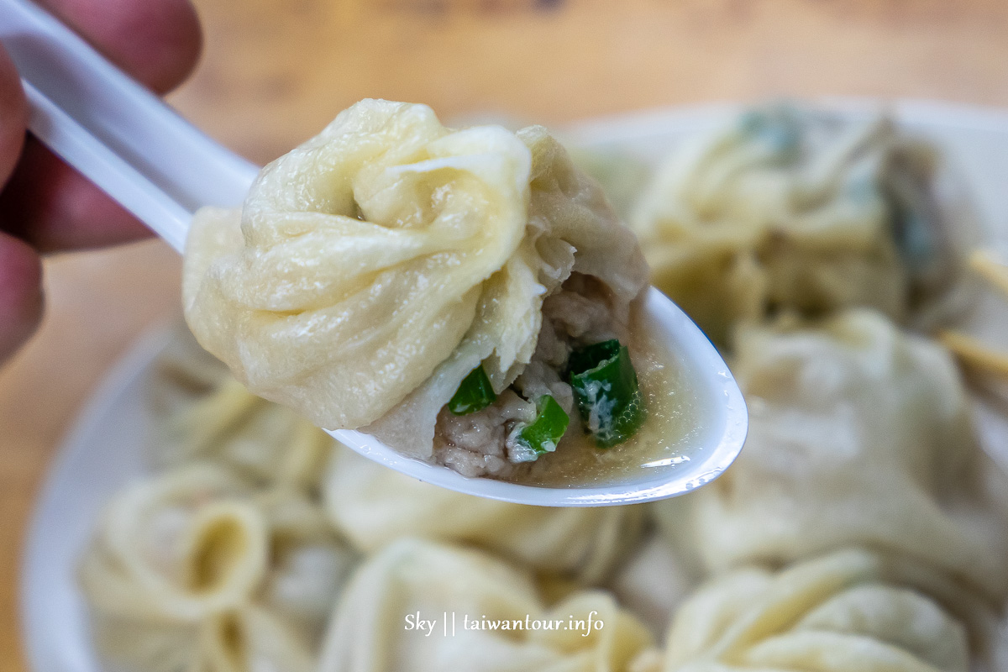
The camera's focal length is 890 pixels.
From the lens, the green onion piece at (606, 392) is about 0.094m away.
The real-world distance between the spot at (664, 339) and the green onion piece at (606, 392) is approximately 0.014m.
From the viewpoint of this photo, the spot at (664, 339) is 0.104m away.
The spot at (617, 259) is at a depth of 0.099m.
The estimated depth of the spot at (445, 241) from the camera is 0.086m.
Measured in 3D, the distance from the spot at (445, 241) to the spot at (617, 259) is 0.022m.
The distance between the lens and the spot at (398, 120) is 0.090m.
